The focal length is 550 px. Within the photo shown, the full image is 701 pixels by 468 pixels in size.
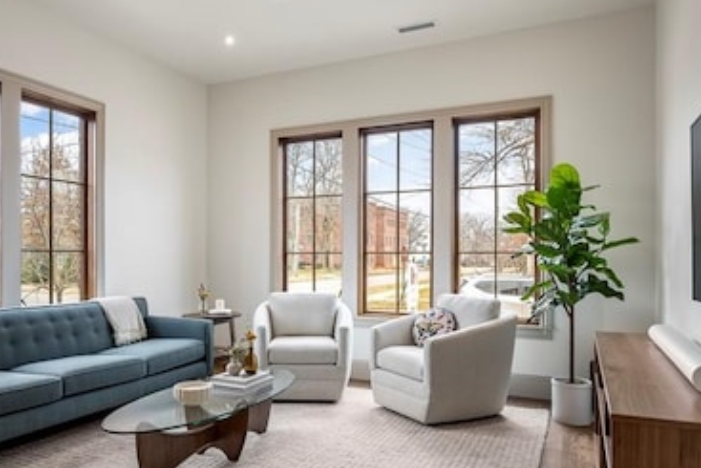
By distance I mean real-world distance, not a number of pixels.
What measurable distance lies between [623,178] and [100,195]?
4.21 meters

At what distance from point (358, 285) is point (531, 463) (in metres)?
2.51

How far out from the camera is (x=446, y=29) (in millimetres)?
4749

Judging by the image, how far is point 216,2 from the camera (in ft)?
13.4

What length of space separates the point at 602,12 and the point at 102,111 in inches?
162

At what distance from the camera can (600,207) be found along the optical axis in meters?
4.51

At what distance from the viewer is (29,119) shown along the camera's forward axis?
13.3 ft

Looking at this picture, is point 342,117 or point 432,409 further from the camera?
point 342,117

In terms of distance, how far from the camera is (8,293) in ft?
12.2

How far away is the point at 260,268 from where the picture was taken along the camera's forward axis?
5602 mm

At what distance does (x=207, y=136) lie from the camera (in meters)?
5.92

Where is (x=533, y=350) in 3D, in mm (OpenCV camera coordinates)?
(1477, 965, 4622)

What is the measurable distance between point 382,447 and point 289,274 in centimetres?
266

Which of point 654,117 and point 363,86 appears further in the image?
point 363,86

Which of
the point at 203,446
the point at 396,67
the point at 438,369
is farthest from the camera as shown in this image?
the point at 396,67

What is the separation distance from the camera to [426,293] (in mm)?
5071

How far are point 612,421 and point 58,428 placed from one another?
327cm

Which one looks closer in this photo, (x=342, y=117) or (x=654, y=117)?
(x=654, y=117)

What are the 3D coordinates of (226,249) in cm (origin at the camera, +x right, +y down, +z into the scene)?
(-135, 17, 576)

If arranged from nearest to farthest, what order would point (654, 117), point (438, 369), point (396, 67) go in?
point (438, 369), point (654, 117), point (396, 67)

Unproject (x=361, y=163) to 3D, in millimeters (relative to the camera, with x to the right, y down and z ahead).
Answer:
(85, -672, 5355)

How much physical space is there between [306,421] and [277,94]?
3372 millimetres

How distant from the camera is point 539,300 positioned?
13.4ft
